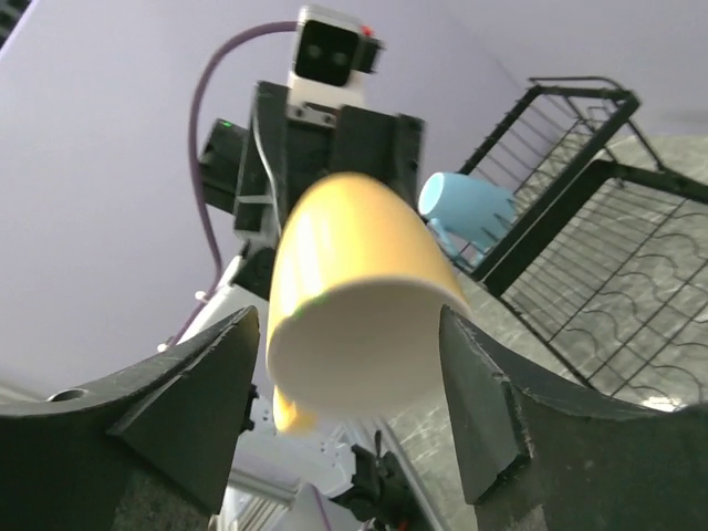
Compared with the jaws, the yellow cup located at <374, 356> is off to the right.
